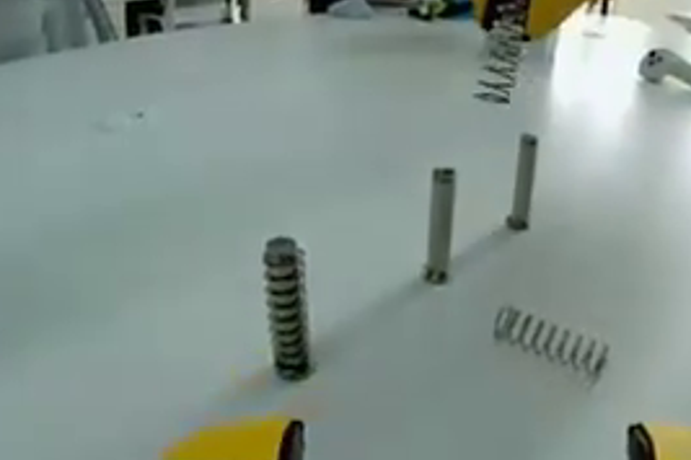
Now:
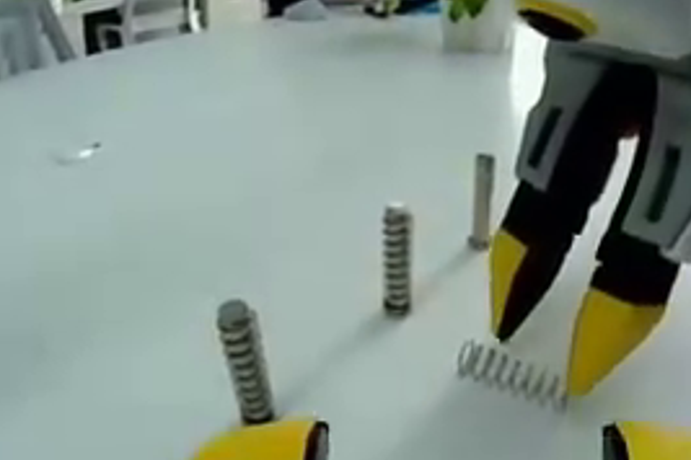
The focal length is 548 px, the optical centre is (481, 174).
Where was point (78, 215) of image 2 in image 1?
[119, 176]
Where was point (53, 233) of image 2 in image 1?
[92, 190]
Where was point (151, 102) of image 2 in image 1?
[195, 81]
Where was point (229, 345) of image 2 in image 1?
[273, 281]
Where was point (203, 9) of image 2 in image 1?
[245, 5]
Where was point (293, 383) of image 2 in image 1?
[330, 336]
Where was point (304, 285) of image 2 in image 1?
[343, 250]
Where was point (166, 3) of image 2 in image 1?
out of view
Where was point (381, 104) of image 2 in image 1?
[424, 97]
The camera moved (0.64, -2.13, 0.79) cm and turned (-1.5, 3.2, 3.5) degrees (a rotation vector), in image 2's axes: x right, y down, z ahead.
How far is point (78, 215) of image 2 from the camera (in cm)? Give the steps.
Match in image 1: (119, 176)
Lens distortion: too large to triangulate
Estimated depth ≈ 32.7 cm
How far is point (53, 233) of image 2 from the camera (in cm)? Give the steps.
Match in image 1: (92, 190)
Lens distortion: too large to triangulate
Estimated depth ≈ 29.9 cm
